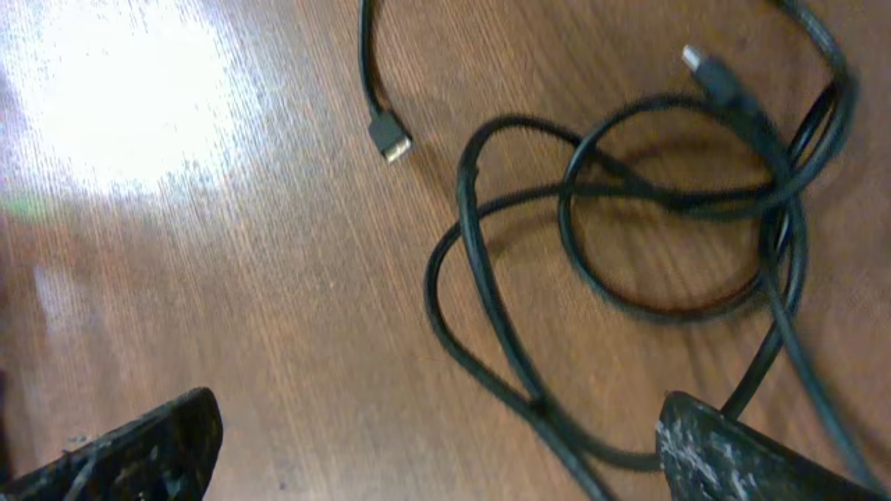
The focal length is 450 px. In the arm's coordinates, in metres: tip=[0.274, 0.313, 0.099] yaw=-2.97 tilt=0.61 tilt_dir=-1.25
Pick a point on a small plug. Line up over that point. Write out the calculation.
Small plug: at (391, 138)
Where the gripper would land: (466, 370)
Error right in the image ≈ -0.035 m
Error up in the image ≈ 0.107 m
Image right, in the arm's axes = (cos(yaw), sin(yaw)) = (cos(-2.97), sin(-2.97)) = (-0.985, -0.171)
Image up, in the arm's axes = (-sin(yaw), cos(yaw)) = (0.171, -0.985)
Move = error right × image right + error up × image up = -0.035 × (-0.985, -0.171) + 0.107 × (0.171, -0.985) = (0.053, -0.099) m
Goal = tip + move = (0.274, 0.313) + (0.053, -0.099) = (0.327, 0.214) m
Distance to move = √(0.053² + (-0.099)²) = 0.112 m
Already lined up (within 0.02 m)? 0.112 ≥ 0.02, so no
